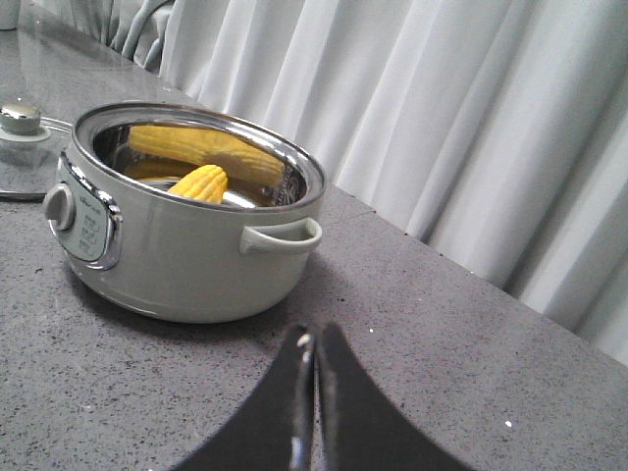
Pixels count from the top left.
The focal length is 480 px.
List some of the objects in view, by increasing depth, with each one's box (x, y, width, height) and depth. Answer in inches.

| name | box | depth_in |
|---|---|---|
| gray cooking pot | [43, 102, 283, 221] | 14.7 |
| yellow corn | [169, 165, 59, 38] | 19.5 |
| yellow corn | [129, 125, 156, 61] | 21.7 |
| glass pot lid | [0, 104, 72, 97] | 24.5 |

